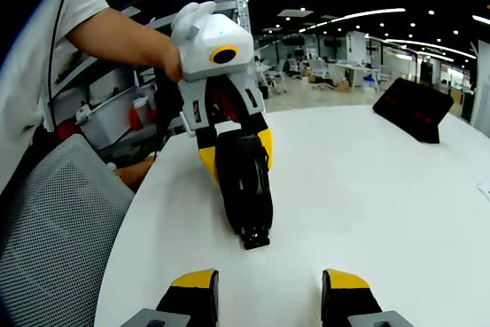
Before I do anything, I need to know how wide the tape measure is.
About 0.045 m.
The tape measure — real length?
0.111 m end to end.
